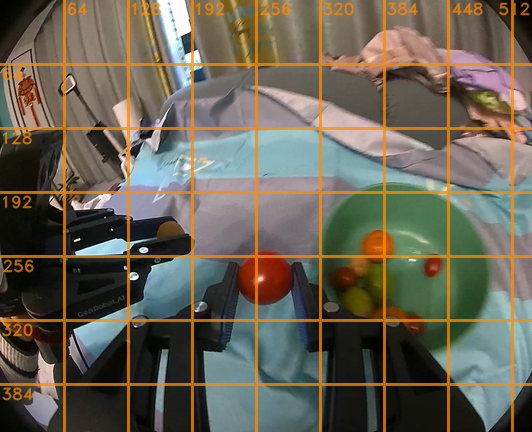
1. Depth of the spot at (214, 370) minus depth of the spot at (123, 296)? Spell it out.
Seventy-three millimetres.
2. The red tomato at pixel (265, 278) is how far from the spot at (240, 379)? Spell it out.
One hundred twenty-nine millimetres.
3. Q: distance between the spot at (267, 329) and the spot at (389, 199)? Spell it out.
Two hundred thirteen millimetres.
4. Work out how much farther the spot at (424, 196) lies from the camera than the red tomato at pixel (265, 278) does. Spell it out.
One hundred two millimetres.
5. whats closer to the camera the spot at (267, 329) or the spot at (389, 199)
The spot at (267, 329).
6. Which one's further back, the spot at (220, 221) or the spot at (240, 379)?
The spot at (220, 221).
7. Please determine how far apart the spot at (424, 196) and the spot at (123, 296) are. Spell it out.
Three hundred nine millimetres.
